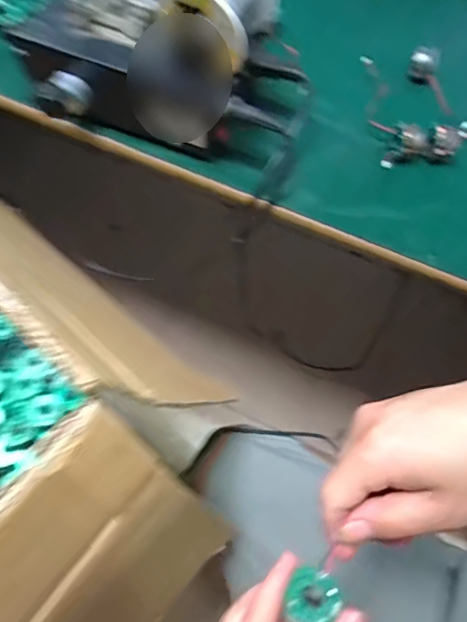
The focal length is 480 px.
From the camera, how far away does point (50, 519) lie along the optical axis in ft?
0.963

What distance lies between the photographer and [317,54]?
700 mm

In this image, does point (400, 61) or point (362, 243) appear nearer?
point (362, 243)

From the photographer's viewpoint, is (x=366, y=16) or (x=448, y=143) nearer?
(x=448, y=143)

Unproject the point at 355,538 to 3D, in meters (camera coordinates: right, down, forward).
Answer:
(0.071, 0.129, 0.281)

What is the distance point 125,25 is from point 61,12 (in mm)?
54

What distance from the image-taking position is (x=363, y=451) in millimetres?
267

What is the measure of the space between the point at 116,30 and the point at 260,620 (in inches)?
16.61

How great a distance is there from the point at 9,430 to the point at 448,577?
0.439 meters

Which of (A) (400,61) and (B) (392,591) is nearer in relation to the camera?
(B) (392,591)

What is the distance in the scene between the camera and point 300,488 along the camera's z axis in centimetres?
53.4

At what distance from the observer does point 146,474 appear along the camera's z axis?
332 millimetres

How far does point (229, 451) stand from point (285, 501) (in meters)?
0.099

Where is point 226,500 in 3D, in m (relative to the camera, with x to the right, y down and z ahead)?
(-0.005, 0.208, 0.555)

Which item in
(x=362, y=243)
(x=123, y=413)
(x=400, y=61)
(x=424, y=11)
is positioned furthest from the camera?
(x=400, y=61)

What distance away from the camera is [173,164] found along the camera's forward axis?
42.6 centimetres

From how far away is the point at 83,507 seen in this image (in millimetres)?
302

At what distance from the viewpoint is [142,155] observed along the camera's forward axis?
0.431m

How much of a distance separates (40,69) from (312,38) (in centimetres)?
43.8

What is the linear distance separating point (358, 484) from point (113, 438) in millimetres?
144

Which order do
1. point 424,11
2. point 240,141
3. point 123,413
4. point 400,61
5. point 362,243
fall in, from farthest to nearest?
point 400,61 > point 424,11 > point 240,141 > point 362,243 > point 123,413

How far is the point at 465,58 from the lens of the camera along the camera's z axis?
646mm

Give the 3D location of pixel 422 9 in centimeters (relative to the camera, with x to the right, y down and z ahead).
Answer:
(24.7, -39.5, 57.4)
